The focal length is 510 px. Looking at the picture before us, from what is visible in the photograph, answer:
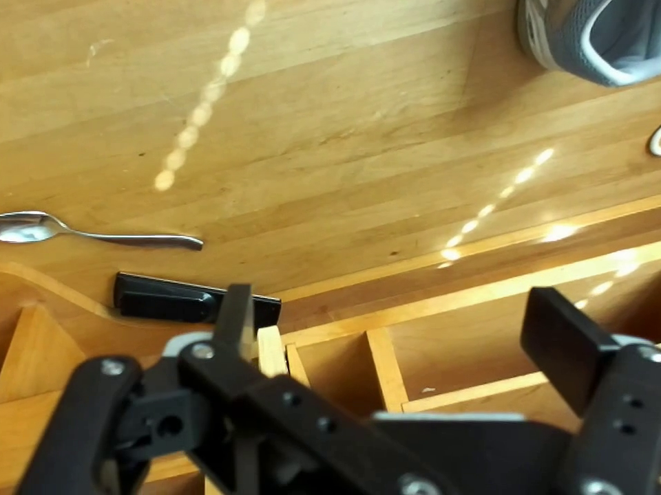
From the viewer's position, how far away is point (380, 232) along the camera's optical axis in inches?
23.18

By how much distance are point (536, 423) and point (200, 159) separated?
1.414ft

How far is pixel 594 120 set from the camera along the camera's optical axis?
1.758 ft

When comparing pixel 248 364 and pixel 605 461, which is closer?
pixel 605 461

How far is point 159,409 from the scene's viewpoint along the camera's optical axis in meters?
0.108

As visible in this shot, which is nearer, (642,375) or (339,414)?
(339,414)

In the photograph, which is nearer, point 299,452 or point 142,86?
point 299,452

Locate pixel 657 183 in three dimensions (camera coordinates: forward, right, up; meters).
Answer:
(0.613, 0.374, 0.073)

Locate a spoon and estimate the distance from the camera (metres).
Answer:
(28, 227), 0.479 metres

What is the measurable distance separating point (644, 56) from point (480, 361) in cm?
28.9

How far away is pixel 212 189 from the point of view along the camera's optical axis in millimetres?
506

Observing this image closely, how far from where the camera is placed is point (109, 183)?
47.9cm

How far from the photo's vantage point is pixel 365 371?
0.483m

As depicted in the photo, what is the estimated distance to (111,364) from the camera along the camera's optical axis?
10.2 centimetres

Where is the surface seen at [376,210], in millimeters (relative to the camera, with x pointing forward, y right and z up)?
(565, 50, 42)

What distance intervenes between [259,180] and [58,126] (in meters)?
0.190

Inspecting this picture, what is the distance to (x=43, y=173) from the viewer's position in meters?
0.460

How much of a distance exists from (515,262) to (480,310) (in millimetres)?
213
